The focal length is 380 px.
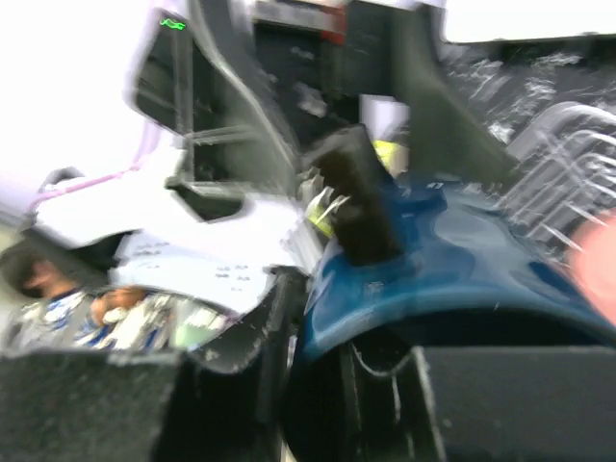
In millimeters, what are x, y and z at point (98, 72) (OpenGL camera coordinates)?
(-336, 256, -588)

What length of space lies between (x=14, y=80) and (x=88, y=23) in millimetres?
140

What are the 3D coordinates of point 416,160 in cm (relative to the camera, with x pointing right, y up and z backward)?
(5.7, 4.1, -20.4)

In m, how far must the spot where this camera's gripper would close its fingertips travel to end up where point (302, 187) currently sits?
0.047

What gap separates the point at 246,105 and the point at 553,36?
0.546m

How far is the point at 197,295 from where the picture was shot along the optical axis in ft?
1.630

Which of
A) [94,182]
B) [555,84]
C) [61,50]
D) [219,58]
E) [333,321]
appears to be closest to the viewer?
[333,321]

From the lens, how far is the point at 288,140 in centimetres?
12.0

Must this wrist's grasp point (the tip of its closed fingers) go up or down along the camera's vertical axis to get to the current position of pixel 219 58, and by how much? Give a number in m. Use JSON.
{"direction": "up", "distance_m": 0.087}

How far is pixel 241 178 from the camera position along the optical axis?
155 mm

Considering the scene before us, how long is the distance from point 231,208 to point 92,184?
0.552 feet

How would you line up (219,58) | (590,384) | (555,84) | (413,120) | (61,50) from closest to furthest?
(590,384), (219,58), (413,120), (555,84), (61,50)

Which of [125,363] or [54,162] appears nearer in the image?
[125,363]

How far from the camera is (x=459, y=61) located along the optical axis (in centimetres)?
68.7

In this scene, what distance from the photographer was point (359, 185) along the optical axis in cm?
9.6

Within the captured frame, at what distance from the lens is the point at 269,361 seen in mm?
70

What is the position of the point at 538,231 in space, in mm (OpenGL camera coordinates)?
(259, 4, -426)

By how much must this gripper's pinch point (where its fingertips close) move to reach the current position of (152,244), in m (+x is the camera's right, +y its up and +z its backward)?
(-0.204, 0.007, -0.337)

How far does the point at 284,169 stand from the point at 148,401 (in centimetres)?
9.4

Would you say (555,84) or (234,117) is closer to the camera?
(234,117)

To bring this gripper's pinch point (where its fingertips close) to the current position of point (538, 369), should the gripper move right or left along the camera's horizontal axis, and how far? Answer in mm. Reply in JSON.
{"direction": "right", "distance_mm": 22}

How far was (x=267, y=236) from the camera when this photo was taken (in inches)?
32.89

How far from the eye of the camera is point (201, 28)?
0.152m

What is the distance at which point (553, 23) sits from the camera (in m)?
0.497

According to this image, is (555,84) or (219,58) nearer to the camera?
(219,58)

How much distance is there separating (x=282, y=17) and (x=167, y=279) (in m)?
0.377

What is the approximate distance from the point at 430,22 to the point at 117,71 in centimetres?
56.2
